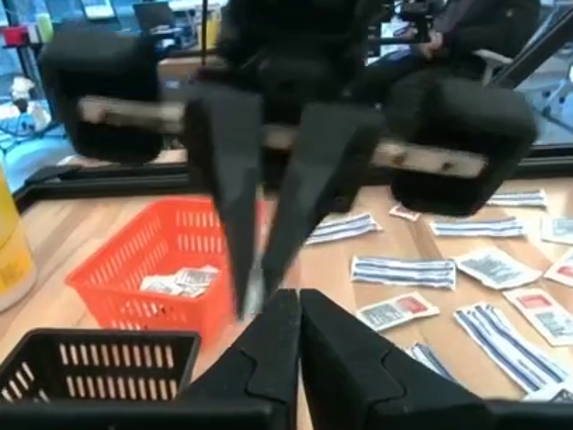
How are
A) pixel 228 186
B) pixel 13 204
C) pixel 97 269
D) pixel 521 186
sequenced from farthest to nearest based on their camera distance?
pixel 521 186 > pixel 13 204 > pixel 97 269 > pixel 228 186

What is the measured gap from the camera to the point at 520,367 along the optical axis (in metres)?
0.304

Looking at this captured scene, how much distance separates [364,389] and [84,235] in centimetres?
50.9

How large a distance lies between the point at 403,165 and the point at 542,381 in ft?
0.652

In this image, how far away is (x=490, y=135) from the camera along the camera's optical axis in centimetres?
17.3

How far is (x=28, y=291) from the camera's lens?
406 mm

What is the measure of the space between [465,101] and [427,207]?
0.187ft

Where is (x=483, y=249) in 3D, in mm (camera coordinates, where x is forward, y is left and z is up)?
(441, -186, -33)

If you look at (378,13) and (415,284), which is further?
(415,284)

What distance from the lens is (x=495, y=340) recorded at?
328 millimetres

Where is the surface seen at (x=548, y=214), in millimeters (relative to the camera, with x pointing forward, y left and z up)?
(497, -277, 0)

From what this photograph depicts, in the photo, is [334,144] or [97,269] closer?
[334,144]

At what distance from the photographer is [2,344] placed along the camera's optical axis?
13.60 inches

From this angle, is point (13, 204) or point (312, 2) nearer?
point (312, 2)

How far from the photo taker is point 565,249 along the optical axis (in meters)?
0.434

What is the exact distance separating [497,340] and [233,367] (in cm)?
31.3

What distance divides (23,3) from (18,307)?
4.635 meters

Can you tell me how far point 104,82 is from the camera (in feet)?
0.566

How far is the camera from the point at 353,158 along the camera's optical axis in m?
0.172

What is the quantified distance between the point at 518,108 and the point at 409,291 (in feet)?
0.798

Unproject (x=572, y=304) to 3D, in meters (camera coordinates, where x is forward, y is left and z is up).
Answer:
(0.363, -0.222, -0.070)

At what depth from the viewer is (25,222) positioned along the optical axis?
54.8 centimetres

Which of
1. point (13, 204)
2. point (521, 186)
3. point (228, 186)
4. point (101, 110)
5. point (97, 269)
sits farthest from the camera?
point (521, 186)
